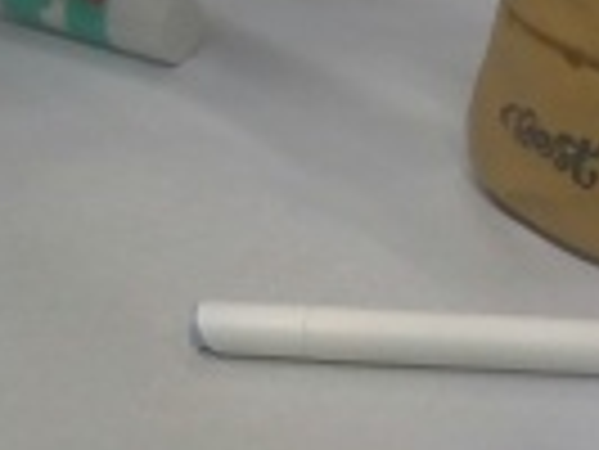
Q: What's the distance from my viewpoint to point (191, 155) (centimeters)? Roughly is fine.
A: 31 centimeters
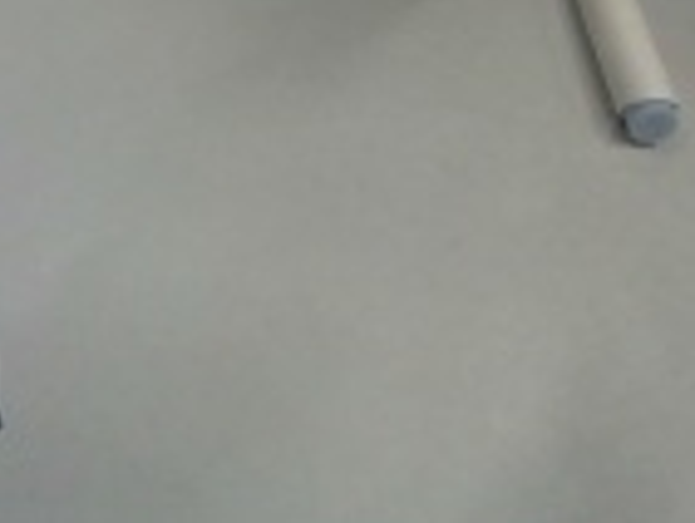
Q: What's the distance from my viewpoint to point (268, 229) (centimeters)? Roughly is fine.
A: 19 centimeters
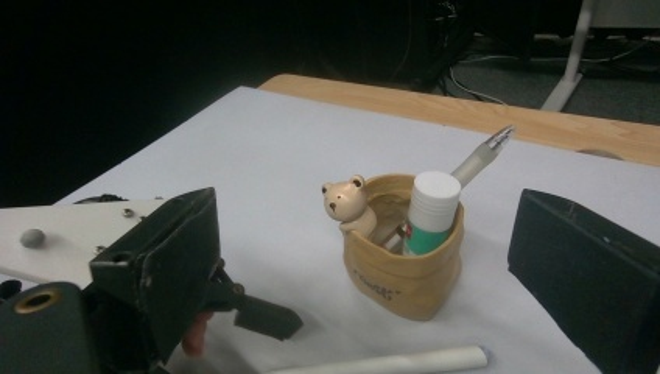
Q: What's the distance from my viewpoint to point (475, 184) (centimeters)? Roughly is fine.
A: 32 centimeters
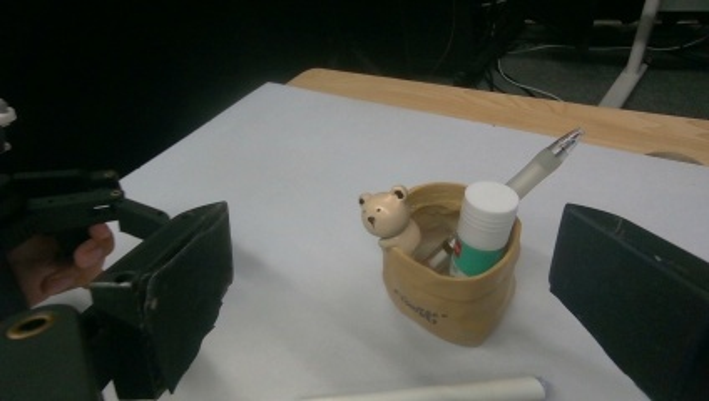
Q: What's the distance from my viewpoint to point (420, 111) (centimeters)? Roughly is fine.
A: 44 centimeters
